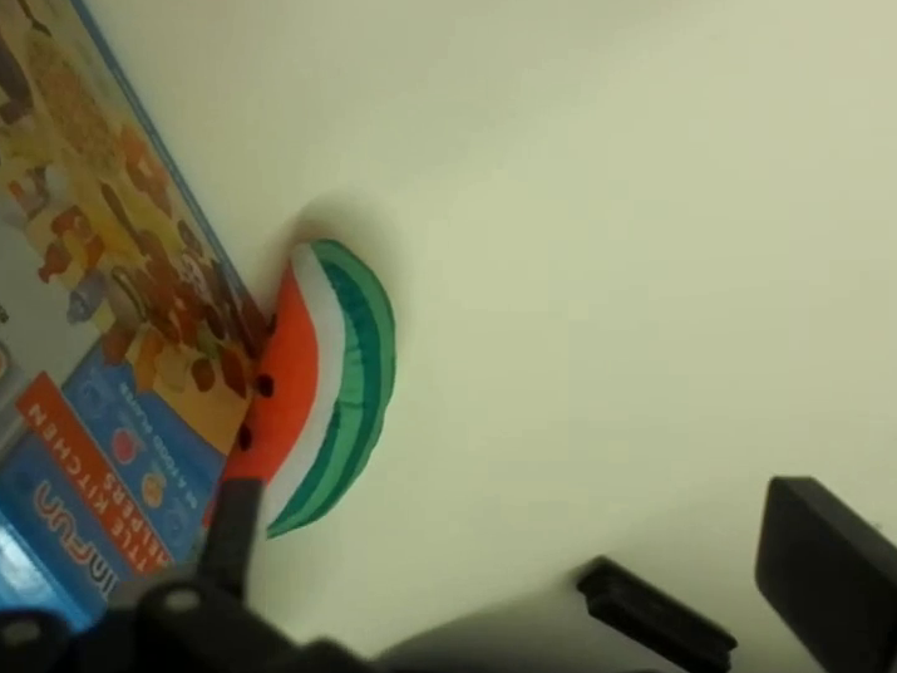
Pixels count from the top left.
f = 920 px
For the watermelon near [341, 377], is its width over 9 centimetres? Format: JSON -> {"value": false}
